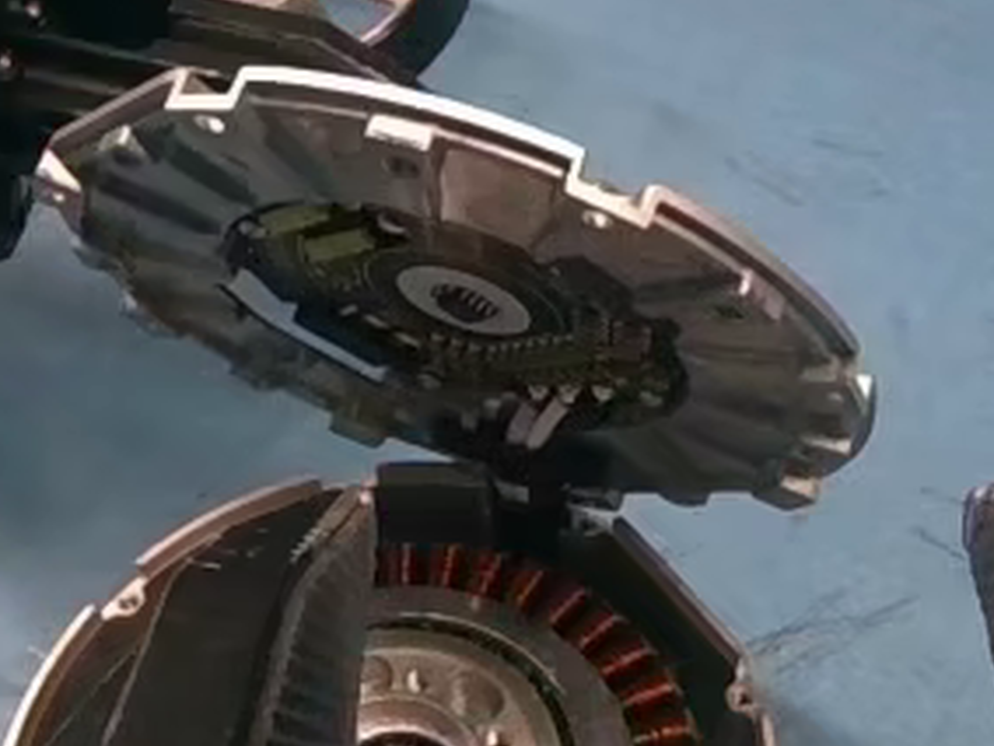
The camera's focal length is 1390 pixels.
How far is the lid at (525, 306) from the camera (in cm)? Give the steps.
Actual size ~ 9.5 cm
Edges: (43, 162), (871, 410)
Size in the image = sqrt((871 - 43)**2 + (410 - 162)**2) = 864 px
Distance from the camera = focal length * actual size / size in the image = 1390 * 9.5 / 864 = 15.3 cm
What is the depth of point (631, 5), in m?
0.352
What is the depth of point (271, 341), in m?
0.180
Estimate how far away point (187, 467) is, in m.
0.249
